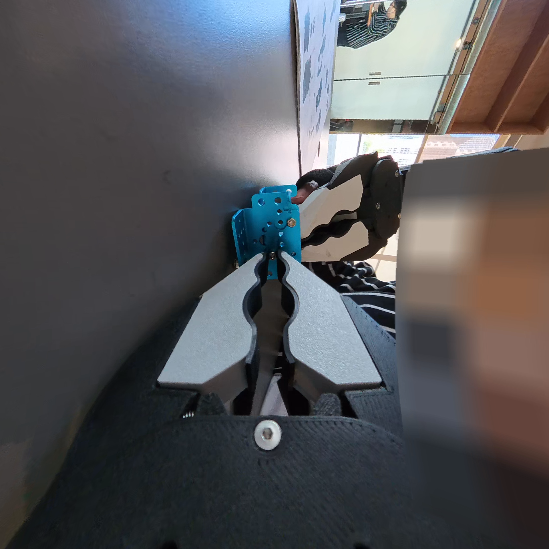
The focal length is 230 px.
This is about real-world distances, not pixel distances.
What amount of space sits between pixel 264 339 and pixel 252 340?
0.605 feet

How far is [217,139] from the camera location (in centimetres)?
10.8

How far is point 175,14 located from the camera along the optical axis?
0.243 ft

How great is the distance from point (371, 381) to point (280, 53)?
0.22m

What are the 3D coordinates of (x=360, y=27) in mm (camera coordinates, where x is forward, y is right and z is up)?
(2362, 881, 2537)

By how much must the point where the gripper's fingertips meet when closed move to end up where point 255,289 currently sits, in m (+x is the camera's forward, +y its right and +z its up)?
(-0.051, -0.008, -0.021)

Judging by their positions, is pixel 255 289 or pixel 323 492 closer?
pixel 323 492

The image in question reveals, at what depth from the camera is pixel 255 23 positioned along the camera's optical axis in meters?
0.12

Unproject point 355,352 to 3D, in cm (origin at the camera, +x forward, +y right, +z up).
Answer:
(7.2, 2.5, -2.5)

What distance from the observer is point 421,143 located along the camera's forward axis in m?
2.86

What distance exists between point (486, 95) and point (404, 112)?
763mm

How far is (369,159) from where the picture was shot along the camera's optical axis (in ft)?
0.64

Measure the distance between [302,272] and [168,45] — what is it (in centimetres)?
9.4

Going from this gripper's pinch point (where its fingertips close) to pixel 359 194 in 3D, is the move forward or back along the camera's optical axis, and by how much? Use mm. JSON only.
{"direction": "forward", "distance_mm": 42}

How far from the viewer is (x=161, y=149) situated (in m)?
0.08

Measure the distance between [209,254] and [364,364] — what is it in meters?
0.09

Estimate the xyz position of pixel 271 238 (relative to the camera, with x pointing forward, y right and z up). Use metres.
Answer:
(0.149, -0.002, 0.024)

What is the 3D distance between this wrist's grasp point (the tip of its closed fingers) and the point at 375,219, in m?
0.12

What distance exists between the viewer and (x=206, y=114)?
97mm

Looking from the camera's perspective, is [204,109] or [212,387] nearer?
[212,387]

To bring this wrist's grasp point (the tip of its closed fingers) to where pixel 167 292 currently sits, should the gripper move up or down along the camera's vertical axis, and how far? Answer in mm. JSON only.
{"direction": "down", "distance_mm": 22}

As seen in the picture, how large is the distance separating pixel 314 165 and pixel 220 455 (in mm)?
431

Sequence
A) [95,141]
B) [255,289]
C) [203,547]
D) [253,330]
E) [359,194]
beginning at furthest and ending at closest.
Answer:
[359,194]
[255,289]
[253,330]
[95,141]
[203,547]

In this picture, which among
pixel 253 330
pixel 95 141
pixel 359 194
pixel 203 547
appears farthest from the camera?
pixel 359 194

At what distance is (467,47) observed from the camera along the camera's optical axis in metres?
2.00

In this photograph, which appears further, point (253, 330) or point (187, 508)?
point (253, 330)

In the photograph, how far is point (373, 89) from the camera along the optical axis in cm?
230.9
